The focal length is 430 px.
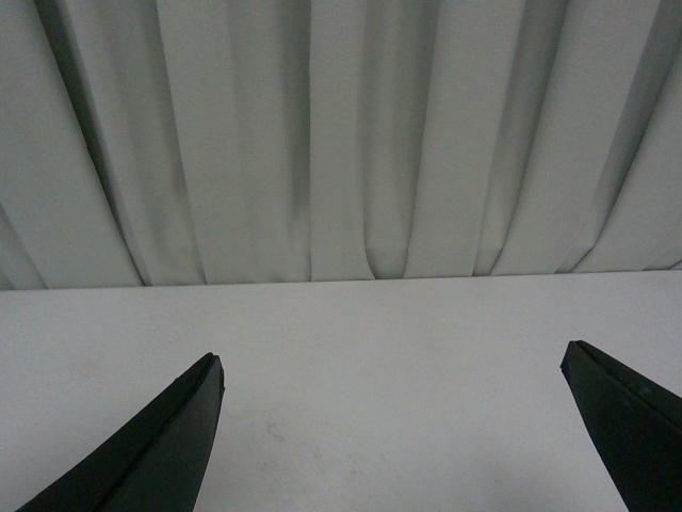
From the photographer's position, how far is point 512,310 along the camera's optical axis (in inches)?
21.15

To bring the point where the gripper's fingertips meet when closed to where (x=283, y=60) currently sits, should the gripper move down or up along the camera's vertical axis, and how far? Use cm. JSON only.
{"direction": "up", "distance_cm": 22.1}

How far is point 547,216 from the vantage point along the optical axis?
519 mm

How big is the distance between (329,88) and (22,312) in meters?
0.479

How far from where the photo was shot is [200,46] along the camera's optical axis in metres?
0.393

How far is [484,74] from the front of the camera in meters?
0.410

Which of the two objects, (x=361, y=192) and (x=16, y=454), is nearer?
(x=16, y=454)

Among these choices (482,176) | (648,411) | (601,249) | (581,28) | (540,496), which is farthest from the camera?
(601,249)

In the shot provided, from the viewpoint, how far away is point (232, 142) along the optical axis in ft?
1.486

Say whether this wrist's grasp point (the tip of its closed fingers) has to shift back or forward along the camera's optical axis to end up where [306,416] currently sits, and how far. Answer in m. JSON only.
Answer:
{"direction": "forward", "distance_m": 0.303}

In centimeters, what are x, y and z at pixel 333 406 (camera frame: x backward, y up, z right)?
(-41.3, -14.2, -0.8)

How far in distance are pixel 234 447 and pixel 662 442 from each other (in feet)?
1.197

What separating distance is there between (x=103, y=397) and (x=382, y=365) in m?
0.287

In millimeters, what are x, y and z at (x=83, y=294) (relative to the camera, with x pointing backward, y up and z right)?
(-571, -46, -349)

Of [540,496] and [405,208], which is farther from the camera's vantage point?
[405,208]

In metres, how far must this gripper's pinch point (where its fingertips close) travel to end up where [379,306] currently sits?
0.450

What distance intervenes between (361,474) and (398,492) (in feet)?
0.107

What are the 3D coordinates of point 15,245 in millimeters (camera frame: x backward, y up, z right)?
(-532, 19, -413)

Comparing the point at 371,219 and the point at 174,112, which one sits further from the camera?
the point at 371,219

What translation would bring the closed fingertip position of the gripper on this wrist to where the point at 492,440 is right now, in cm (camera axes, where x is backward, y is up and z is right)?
(-28.0, -13.9, 12.9)

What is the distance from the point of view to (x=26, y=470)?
1.175 ft

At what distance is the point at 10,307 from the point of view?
1.793 ft

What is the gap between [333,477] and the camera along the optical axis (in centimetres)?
35.1

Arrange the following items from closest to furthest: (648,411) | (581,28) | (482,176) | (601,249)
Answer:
(648,411) → (581,28) → (482,176) → (601,249)

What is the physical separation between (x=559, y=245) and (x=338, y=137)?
0.328m

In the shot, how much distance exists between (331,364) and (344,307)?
0.326 ft

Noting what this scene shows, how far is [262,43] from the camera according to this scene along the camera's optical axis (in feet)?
1.322
